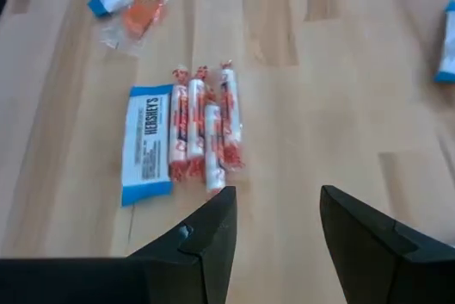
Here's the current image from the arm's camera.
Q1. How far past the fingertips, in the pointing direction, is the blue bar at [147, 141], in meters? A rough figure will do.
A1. 0.09 meters.

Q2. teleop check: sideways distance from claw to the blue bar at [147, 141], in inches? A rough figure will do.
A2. 3 inches to the left.

